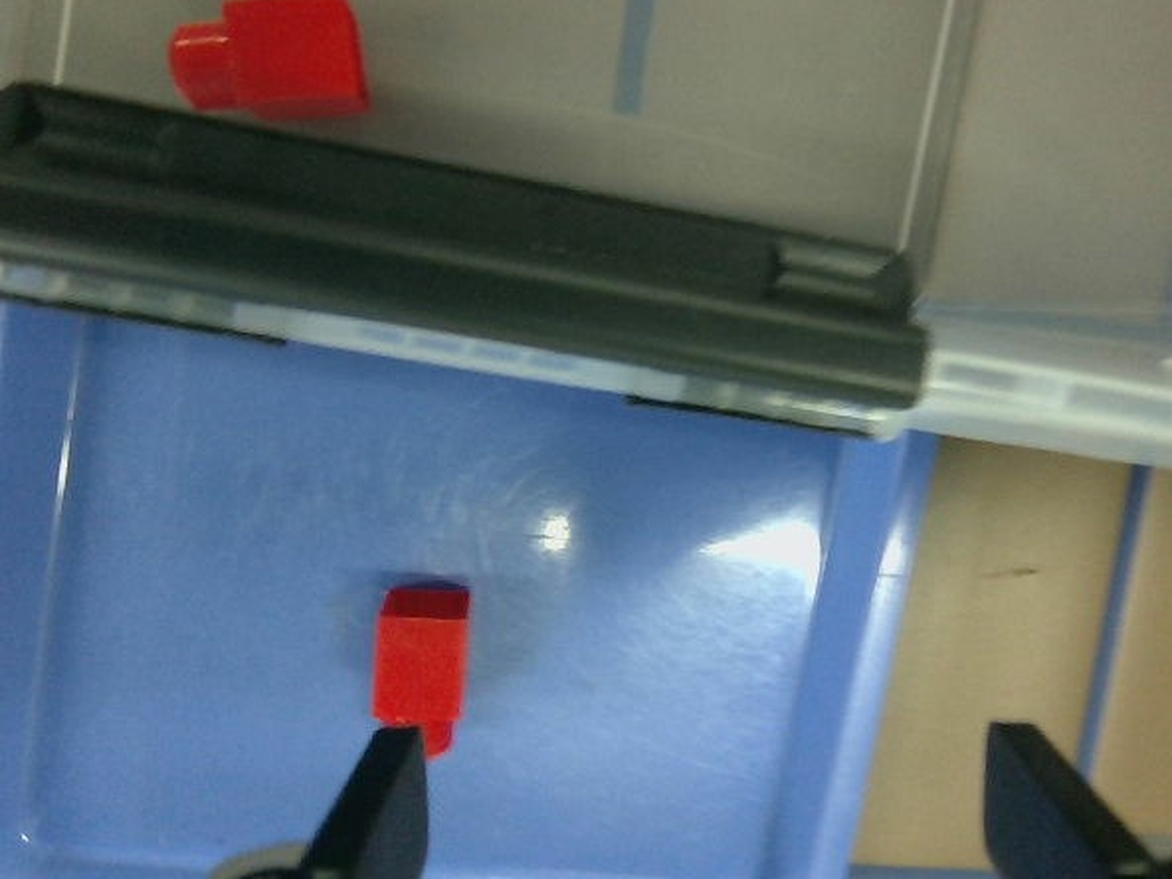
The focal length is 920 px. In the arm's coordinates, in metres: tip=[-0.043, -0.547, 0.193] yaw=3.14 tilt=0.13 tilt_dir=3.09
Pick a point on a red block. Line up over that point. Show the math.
Red block: pixel (420, 660)
Spot straight below the gripper: (604, 501)
Error right in the picture ≈ -0.068 m
Error up in the picture ≈ -0.048 m
Picture right, in the arm's axes = (cos(yaw), sin(yaw)) = (cos(3.14), sin(3.14)) = (-1.000, 0.002)
Picture up, in the arm's axes = (-sin(yaw), cos(yaw)) = (-0.002, -1.000)
Move = error right × picture right + error up × picture up = -0.068 × (-1.000, 0.002) + (-0.048) × (-0.002, -1.000) = (0.068, 0.048) m
Goal = tip + move = (-0.043, -0.547) + (0.068, 0.048) = (0.025, -0.499) m
Length of the move = √(0.068² + 0.048²) = 0.083 m
Already lined up (within 0.02 m)? 0.083 ≥ 0.02, so no
